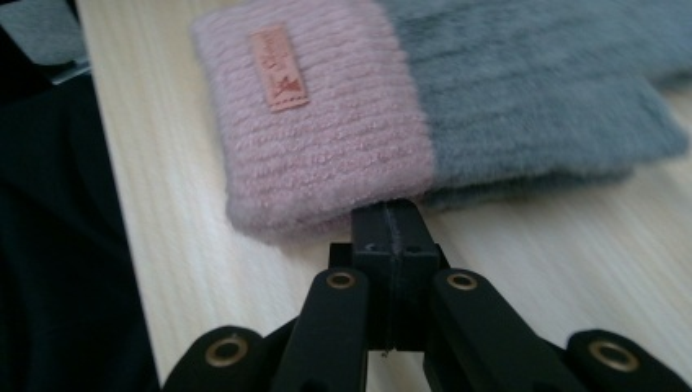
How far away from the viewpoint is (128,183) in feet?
0.46

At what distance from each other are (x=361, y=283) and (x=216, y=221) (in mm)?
78

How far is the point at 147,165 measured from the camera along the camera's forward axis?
5.57 inches

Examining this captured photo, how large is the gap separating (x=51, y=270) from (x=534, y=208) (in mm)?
247

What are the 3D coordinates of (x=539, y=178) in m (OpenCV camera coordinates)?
(0.062, -0.005, 0.113)

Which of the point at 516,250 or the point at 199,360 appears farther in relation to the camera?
the point at 516,250

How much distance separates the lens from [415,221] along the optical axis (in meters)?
0.09

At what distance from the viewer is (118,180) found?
0.463 ft

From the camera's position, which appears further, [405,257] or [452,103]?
[452,103]

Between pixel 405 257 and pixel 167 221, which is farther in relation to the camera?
pixel 167 221

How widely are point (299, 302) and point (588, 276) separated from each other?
0.288 feet

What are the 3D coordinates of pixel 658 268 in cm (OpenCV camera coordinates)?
(9.1, 2.1, 10.2)

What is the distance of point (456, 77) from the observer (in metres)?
0.12

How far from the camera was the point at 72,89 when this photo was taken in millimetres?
254

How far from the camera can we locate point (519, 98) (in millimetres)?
111

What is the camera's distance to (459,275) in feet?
0.23

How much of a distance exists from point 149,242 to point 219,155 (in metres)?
0.04

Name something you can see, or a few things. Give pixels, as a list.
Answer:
- small tan label (278,69)
